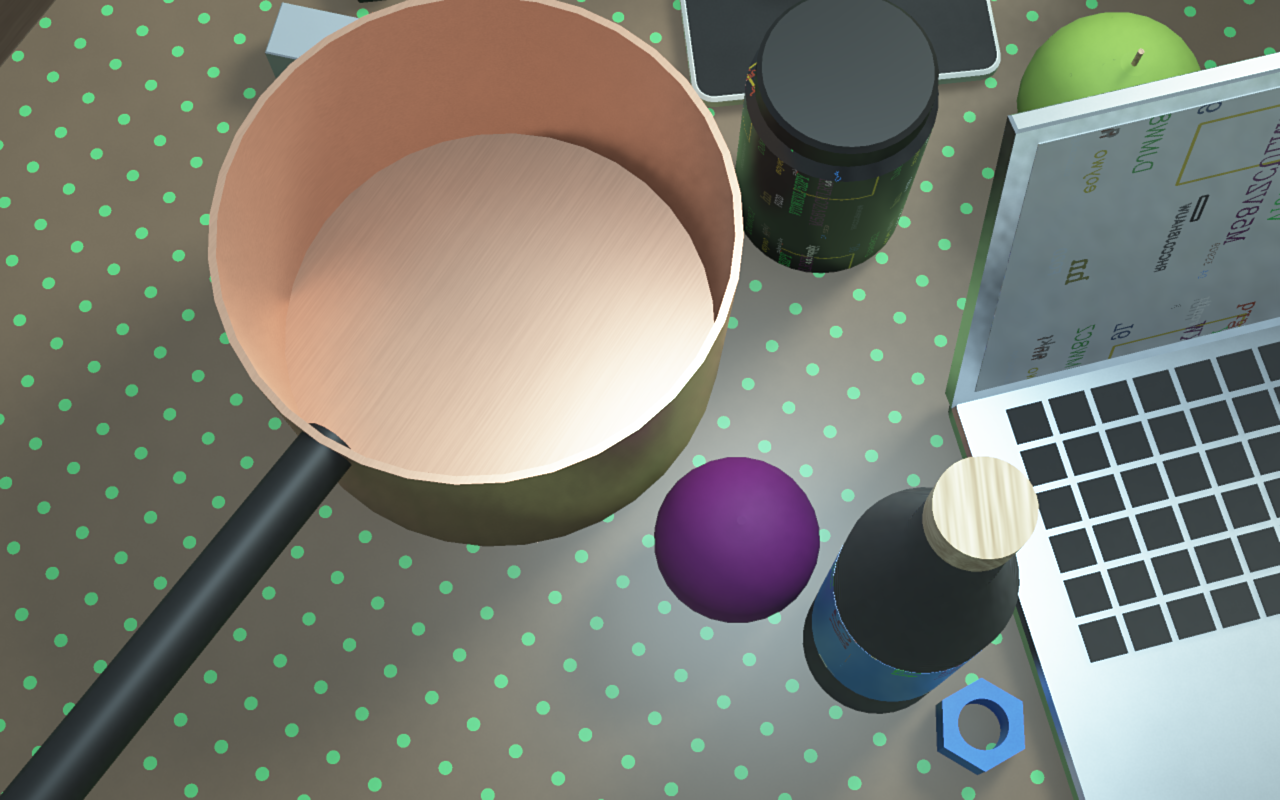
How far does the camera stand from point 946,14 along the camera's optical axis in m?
0.767

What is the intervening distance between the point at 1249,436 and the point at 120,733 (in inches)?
18.36

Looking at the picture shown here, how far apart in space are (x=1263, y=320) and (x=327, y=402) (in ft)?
1.321

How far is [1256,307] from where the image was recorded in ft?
2.280

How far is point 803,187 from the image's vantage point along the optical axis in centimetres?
65.3

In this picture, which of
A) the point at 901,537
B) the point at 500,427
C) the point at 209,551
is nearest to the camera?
the point at 901,537

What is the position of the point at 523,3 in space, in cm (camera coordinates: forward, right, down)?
(65.0, -4.6, -15.6)

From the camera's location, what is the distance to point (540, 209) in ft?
2.433

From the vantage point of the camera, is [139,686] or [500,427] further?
[500,427]

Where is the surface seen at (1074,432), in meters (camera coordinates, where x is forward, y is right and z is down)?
(0.702, 0.184, 0.014)

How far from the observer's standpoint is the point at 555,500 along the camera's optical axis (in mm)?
633

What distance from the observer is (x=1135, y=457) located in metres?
0.697

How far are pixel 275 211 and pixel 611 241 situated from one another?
0.148 meters

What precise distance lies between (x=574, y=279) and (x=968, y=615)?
0.275 metres

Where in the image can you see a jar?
(834,131)

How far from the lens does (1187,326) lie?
27.33 inches

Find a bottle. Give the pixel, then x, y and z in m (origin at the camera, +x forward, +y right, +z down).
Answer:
(920, 586), at (0.514, 0.087, 0.058)

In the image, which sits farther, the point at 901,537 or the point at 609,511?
the point at 609,511

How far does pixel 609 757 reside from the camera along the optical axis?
0.673 meters
